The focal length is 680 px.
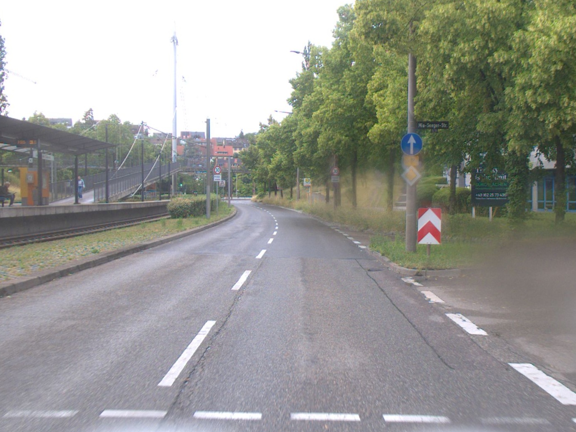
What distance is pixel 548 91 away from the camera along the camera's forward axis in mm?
13588

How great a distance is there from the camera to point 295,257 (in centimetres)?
1927

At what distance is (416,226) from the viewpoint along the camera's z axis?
14732mm

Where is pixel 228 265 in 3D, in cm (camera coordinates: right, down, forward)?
(-148, 116, 1695)

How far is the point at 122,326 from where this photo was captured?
8.45 m

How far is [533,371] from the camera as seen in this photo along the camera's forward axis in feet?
21.4

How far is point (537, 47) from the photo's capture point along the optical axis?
1320 centimetres

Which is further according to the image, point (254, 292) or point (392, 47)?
point (392, 47)

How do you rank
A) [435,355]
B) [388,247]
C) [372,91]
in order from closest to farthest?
[435,355] < [388,247] < [372,91]

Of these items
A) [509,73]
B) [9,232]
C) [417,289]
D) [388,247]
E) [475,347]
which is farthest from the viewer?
[9,232]

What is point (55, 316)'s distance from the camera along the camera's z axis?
29.2 feet

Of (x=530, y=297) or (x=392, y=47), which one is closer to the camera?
(x=530, y=297)

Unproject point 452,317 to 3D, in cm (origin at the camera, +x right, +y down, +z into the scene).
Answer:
(235, 138, 957)

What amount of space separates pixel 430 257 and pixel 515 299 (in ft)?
18.3

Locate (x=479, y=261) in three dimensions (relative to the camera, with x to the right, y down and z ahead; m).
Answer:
(4.36, 0.99, 15.27)

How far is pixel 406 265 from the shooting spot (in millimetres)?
15134

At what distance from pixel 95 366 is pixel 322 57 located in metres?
38.8

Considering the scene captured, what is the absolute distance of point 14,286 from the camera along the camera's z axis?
10647 millimetres

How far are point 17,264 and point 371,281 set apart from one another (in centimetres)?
739

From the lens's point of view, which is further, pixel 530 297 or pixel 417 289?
pixel 417 289

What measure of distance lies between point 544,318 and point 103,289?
713 cm

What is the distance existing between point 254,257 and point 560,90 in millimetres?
8951

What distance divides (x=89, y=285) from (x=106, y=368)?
6.20 metres
